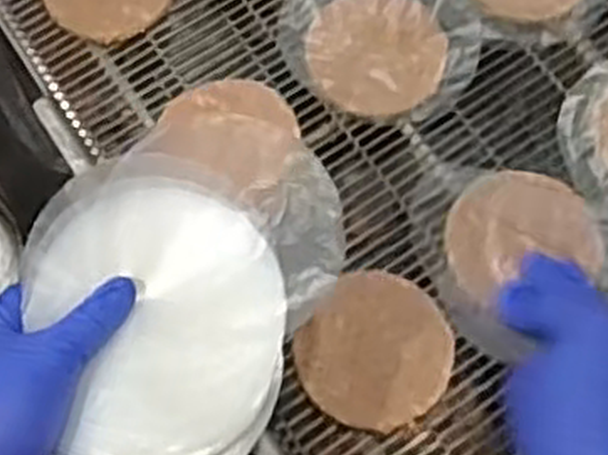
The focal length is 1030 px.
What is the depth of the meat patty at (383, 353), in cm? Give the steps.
Opposite edges: (373, 270), (373, 434)
Actual size: about 9.0 cm
Size in the image = 434 - 270 = 164 px
Distance = focal length * actual size / size in the image = 1030 * 9.0 / 164 = 56.5 cm
